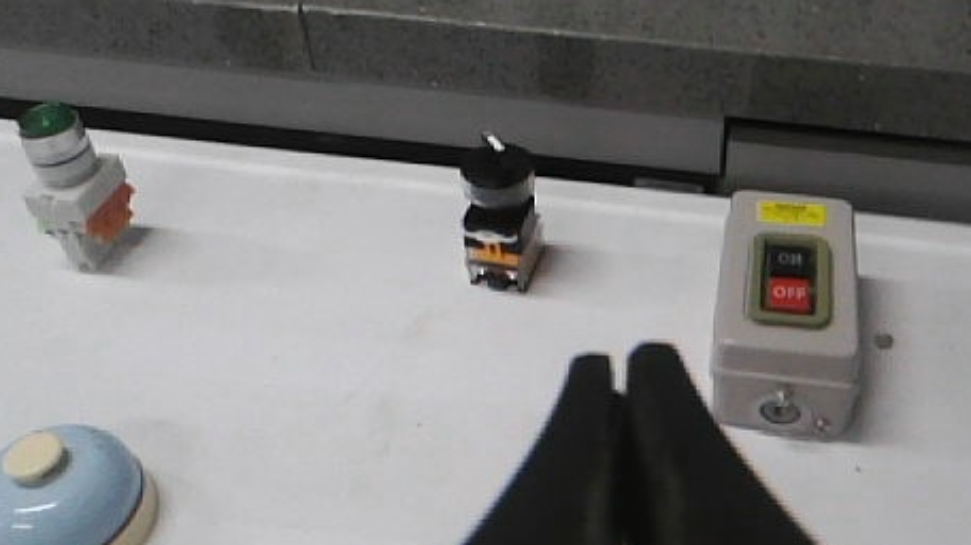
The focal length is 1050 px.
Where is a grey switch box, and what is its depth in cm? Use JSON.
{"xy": [784, 328], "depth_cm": 41.7}
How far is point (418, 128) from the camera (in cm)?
58.5
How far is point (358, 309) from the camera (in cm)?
49.5
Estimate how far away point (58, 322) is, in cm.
49.0
